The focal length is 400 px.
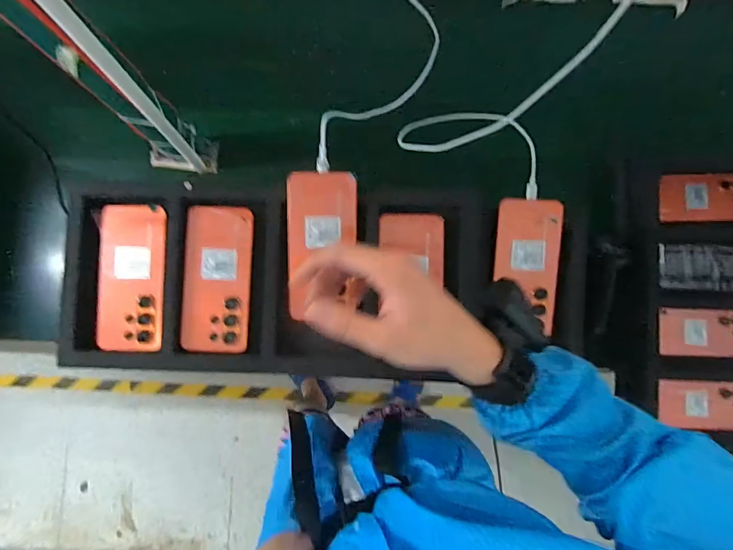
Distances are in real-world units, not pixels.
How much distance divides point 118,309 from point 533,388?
457mm

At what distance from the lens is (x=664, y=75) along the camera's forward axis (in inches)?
26.57

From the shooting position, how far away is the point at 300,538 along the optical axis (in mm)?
468

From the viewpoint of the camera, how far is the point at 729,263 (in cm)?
67.4

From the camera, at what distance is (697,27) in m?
0.634

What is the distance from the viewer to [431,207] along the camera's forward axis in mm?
493

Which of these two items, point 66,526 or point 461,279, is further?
point 66,526

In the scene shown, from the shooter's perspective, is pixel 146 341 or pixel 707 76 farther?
pixel 707 76

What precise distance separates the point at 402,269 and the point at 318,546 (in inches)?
15.07

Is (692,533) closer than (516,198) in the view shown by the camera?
Yes

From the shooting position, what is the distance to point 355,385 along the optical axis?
56.19 inches

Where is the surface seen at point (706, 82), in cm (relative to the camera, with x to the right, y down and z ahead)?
(53.3, -30.2, 64.9)

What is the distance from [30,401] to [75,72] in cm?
153.8

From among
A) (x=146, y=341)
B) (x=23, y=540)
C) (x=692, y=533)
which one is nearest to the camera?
(x=692, y=533)

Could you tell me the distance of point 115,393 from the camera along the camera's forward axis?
145.0 centimetres

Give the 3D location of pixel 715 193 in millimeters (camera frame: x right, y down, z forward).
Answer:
(582, -136, 689)

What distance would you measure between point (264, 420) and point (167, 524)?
19.26 inches

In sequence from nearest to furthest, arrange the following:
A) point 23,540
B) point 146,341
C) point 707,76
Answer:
1. point 146,341
2. point 707,76
3. point 23,540

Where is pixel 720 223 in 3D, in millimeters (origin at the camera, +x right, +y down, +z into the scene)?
(586, -85, 683)

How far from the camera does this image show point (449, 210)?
19.23 inches

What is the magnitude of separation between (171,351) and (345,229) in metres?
0.253

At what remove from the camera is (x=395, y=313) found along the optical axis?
28.8 cm

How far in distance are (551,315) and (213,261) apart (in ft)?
1.374
